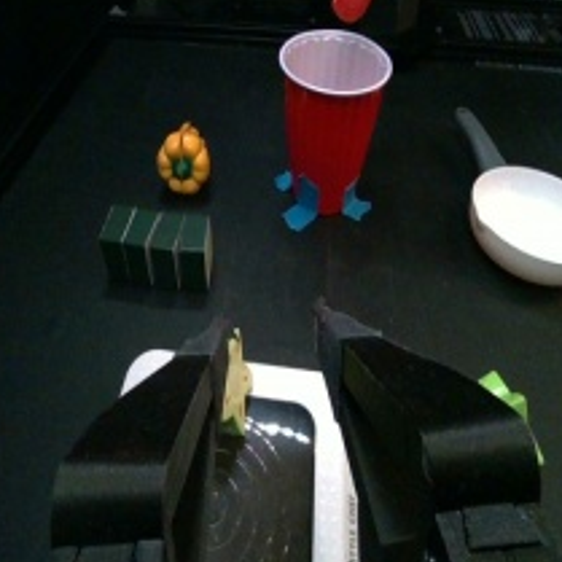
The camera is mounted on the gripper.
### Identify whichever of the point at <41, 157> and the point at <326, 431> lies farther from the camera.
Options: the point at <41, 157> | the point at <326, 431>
the point at <41, 157>

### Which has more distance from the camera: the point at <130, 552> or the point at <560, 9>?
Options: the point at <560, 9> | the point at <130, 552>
the point at <560, 9>

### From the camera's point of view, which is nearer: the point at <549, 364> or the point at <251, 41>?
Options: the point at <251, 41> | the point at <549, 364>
the point at <549, 364>

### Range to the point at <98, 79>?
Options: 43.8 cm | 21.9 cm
43.8 cm

